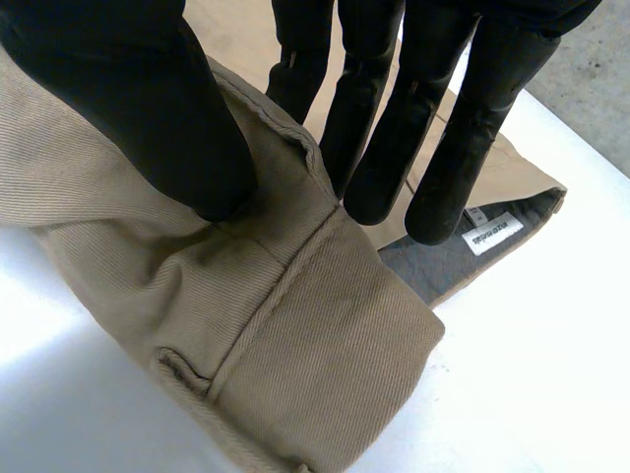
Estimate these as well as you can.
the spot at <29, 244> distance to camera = 13.8cm
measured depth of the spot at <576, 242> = 34.2cm
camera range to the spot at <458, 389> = 18.6cm
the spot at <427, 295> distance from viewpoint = 21.6cm
